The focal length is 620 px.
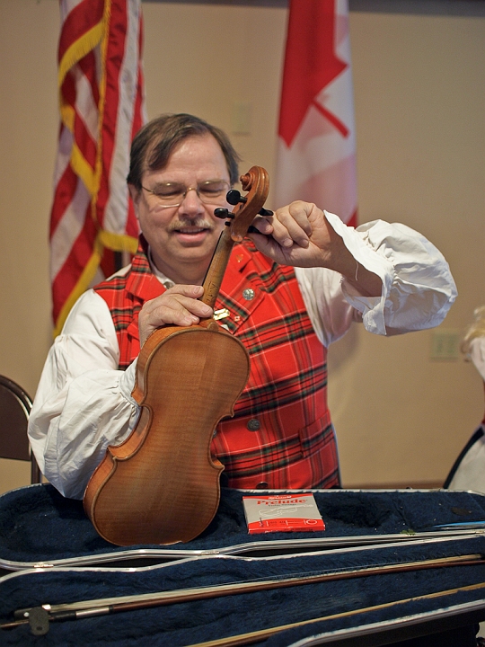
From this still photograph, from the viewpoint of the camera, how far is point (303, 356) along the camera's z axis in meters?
1.34

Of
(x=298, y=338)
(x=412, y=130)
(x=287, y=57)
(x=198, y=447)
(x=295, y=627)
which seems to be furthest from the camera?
(x=412, y=130)

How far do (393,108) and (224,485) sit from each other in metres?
1.78

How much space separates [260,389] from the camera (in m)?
1.28

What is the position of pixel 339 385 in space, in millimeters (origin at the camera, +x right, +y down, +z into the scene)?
(404, 255, 2582)

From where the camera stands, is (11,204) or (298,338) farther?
(11,204)

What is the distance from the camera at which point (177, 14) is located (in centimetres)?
228

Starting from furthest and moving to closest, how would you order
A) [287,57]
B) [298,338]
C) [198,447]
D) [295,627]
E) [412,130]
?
[412,130]
[287,57]
[298,338]
[198,447]
[295,627]

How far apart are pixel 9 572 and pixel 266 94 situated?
6.47 feet

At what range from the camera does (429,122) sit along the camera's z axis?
2.46 metres

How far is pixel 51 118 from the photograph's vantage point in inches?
89.4

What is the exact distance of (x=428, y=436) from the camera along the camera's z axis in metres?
2.68

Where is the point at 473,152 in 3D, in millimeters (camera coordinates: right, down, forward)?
(933, -690, 2516)

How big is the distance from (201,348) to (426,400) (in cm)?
188

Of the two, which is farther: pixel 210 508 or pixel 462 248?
pixel 462 248

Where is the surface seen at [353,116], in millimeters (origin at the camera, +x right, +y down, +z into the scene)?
(370, -690, 2078)

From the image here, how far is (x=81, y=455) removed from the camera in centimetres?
104

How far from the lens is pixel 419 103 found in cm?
245

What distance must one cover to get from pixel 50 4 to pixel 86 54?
557mm

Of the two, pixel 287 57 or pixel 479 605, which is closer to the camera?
pixel 479 605

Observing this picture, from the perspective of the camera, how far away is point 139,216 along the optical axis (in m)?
1.39

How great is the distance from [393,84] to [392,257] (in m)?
1.56

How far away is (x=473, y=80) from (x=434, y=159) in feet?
1.10
